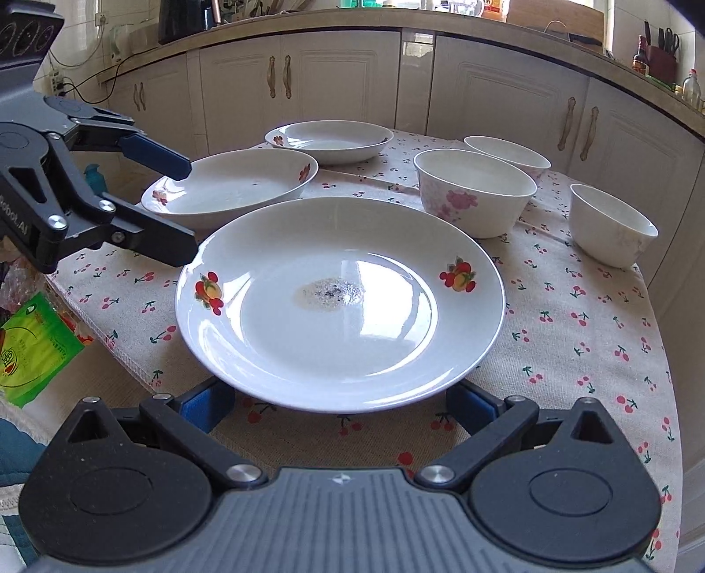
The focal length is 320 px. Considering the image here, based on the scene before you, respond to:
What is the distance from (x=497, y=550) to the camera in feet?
0.114

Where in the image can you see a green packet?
[31, 348]

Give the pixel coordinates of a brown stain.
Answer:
(339, 304)

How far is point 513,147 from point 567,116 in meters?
0.413

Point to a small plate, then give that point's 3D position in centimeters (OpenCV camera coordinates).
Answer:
(331,141), at (-1.6, -25.4, 47.8)

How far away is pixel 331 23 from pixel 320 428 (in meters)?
0.898

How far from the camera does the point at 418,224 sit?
225mm

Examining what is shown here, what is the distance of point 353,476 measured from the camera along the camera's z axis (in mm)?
56

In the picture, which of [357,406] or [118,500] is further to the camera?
[357,406]

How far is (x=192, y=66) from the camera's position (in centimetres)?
89.3

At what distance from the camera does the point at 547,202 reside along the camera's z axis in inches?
13.80

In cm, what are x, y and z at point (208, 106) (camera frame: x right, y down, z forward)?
(-49.3, -72.4, 98.7)

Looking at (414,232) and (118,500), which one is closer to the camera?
(118,500)

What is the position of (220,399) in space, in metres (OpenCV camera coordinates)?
(-0.047, 0.038, 0.120)

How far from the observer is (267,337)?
0.568 ft

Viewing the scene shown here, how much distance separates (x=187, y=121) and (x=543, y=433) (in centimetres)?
142.8

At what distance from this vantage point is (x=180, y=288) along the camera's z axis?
160 mm

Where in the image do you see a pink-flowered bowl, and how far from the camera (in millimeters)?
(474, 194), 215 millimeters

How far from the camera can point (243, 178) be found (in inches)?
13.97

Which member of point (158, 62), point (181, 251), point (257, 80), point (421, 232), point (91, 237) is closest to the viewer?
point (91, 237)

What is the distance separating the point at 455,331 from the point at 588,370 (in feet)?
0.314
